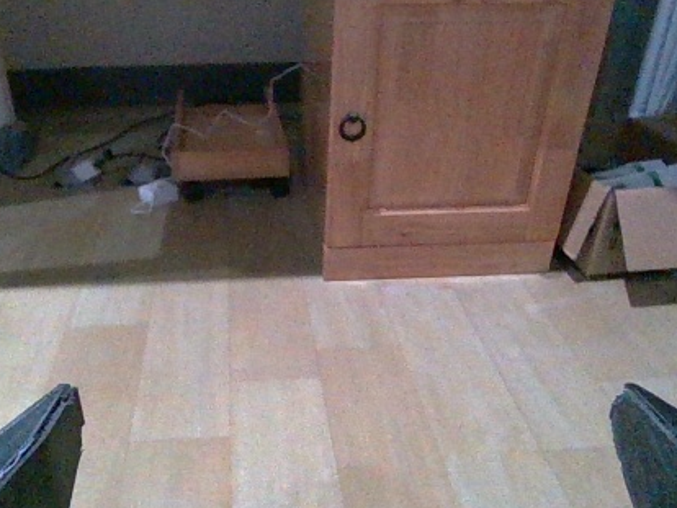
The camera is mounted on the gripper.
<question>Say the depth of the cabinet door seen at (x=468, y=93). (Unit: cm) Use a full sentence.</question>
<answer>The cabinet door seen at (x=468, y=93) is at a depth of 101.5 centimeters.</answer>
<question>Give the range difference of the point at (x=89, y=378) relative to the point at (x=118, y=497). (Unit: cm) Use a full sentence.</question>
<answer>Depth-wise, the point at (x=89, y=378) exceeds the point at (x=118, y=497) by 17.2 centimeters.</answer>
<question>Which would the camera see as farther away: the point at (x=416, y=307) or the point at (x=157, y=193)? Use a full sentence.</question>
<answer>In this photo, of the point at (x=416, y=307) and the point at (x=157, y=193), the more distant one is the point at (x=157, y=193).</answer>
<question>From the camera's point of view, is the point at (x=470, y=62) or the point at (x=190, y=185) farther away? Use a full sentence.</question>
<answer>Between the point at (x=190, y=185) and the point at (x=470, y=62), the object deeper in the scene is the point at (x=190, y=185).</answer>
